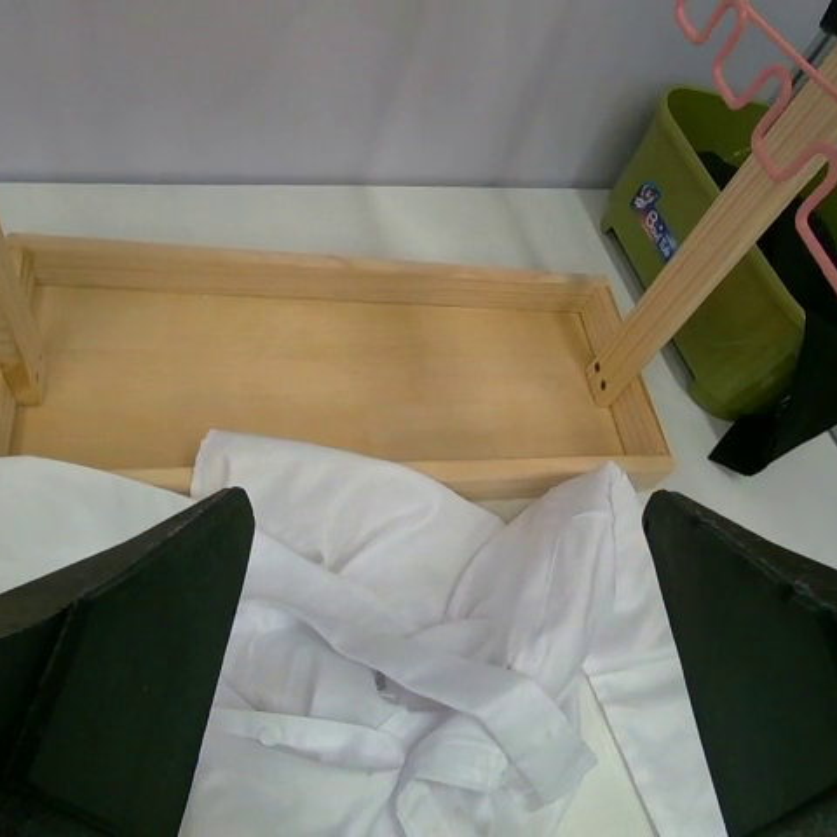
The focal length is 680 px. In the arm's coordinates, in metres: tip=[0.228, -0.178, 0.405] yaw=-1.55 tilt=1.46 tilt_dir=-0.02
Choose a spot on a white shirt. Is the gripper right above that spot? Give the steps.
White shirt: pixel (428, 595)
Where the gripper would land: (302, 731)
Offset right in the picture ~ 0.092 m
Offset up in the picture ~ 0.118 m
Picture right, in the arm's axes = (cos(yaw), sin(yaw)) = (cos(-1.55), sin(-1.55)) = (0.021, -1.000)
Picture up, in the arm's axes = (-sin(yaw), cos(yaw)) = (1.000, 0.021)
Move = offset right * picture right + offset up * picture up = 0.092 * (0.021, -1.000) + 0.118 * (1.000, 0.021) = (0.120, -0.090) m
New position = tip + move = (0.228, -0.178) + (0.120, -0.090) = (0.348, -0.268) m
Length of the move = sqrt(0.120**2 + (-0.090)**2) = 0.150 m
Lined up (within 0.02 m)? 0.150 >= 0.02, so no
